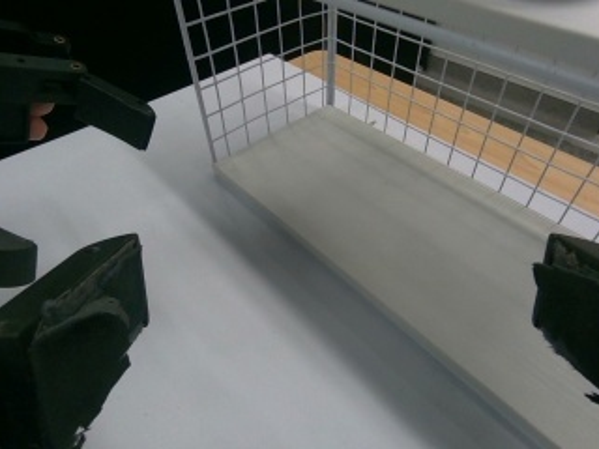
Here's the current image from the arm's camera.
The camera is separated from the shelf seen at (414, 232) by 311 mm.
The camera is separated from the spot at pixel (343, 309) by 287 mm.
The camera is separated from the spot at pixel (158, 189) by 383 mm.
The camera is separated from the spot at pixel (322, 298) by 294 mm.
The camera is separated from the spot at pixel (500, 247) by 297 mm.
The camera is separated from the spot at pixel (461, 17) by 136 mm.
